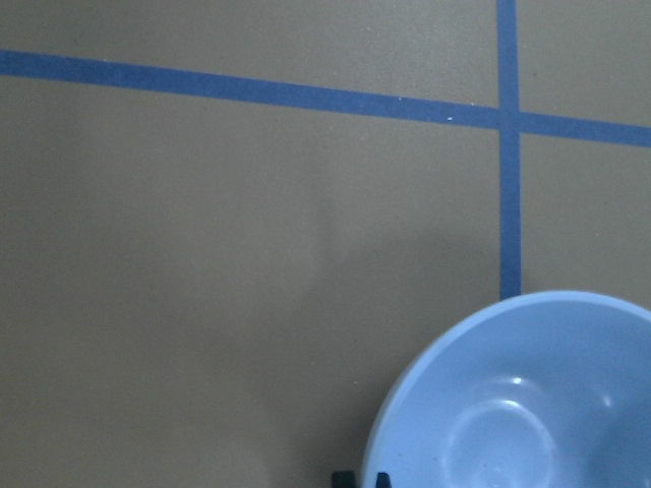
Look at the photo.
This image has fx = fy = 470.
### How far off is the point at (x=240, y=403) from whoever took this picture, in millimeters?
It's 180 millimeters away.

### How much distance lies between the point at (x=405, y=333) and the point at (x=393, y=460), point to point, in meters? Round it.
Somewhere around 0.05 meters.

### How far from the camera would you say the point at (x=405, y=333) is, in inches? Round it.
Depth: 8 inches.

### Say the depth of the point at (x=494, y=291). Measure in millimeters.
About 202 millimeters.

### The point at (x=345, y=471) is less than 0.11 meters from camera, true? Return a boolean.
False

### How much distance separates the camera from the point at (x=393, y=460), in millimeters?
173 millimeters from the camera.

